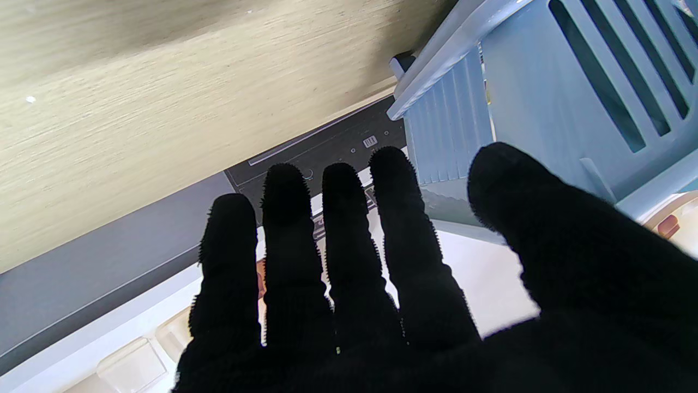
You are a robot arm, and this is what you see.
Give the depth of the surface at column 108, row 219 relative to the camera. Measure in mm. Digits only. 410
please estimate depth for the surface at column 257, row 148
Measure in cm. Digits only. 44.8
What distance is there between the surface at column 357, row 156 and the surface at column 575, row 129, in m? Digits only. 0.417
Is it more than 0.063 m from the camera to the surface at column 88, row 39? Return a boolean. True
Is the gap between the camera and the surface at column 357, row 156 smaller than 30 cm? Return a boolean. False
